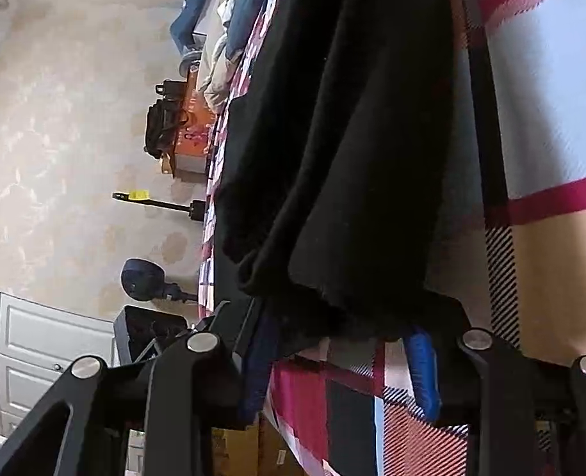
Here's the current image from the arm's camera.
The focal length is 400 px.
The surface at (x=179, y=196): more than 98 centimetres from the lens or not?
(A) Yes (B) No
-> (A)
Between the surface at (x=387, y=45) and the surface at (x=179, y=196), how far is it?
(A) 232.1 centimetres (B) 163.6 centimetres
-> (A)
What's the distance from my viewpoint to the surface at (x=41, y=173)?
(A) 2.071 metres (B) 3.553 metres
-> (A)
